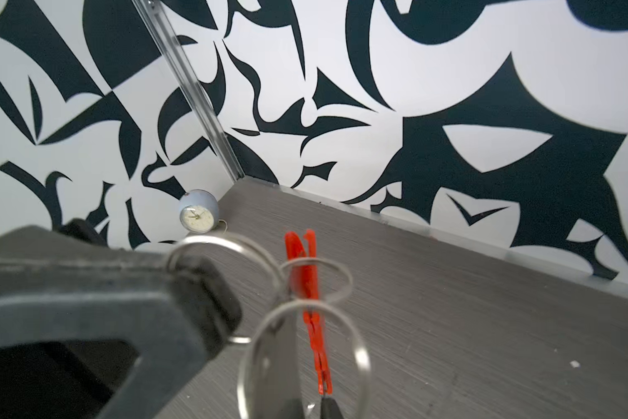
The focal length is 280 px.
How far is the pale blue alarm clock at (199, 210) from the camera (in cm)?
57.4
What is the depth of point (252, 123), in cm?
62.8
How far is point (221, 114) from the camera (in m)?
0.68
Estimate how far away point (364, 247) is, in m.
0.51
